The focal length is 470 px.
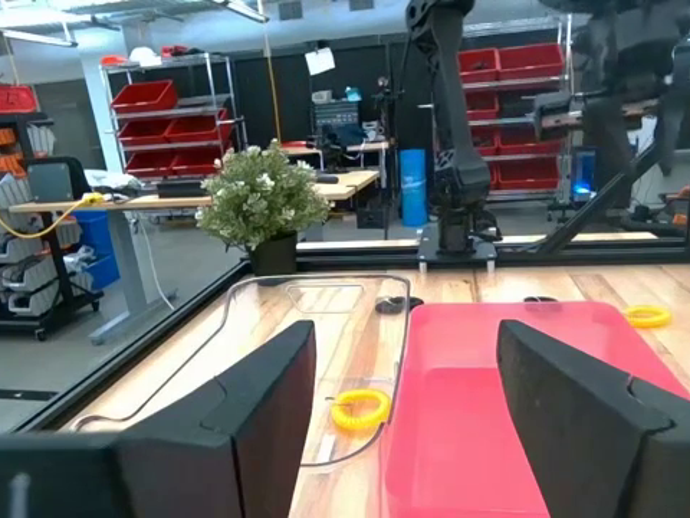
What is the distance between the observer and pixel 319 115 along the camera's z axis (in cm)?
435.6

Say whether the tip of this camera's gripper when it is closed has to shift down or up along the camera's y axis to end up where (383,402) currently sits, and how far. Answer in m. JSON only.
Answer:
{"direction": "down", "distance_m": 0.113}

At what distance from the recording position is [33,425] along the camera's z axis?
43.6 cm

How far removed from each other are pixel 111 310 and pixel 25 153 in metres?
1.136

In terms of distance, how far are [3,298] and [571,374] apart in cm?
359.2

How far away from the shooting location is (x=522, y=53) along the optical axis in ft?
13.695

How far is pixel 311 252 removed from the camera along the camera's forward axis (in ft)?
2.797

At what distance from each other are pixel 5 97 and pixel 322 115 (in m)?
2.415

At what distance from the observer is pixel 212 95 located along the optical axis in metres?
4.680

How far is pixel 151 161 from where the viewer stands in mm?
4771

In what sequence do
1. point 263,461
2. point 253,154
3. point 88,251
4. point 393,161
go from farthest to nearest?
point 393,161, point 88,251, point 253,154, point 263,461

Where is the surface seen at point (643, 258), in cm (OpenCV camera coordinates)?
(47.1, -0.1, 70.7)

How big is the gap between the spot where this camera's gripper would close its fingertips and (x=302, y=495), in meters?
0.277

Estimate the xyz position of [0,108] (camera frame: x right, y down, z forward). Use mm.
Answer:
(-1919, -838, 2679)

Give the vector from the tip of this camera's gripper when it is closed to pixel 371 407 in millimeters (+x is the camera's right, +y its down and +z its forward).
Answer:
(9, 118, 320)

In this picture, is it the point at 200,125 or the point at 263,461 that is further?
the point at 200,125

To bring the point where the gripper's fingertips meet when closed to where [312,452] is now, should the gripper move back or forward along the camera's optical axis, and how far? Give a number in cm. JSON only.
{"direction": "forward", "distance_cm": 26.9}

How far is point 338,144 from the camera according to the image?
3.920 meters

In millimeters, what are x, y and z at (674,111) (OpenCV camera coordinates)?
(325, -145, 440)

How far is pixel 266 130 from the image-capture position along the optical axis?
15.826 ft

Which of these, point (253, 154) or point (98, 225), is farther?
point (98, 225)

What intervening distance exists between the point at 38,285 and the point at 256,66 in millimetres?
2934

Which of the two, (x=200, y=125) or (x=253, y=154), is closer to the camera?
(x=253, y=154)

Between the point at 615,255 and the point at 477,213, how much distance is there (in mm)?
227

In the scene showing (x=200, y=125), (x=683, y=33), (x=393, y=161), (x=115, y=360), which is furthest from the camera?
(x=200, y=125)

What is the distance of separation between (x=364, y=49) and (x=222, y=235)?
430.8 centimetres

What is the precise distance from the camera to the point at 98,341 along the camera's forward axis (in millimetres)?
2798
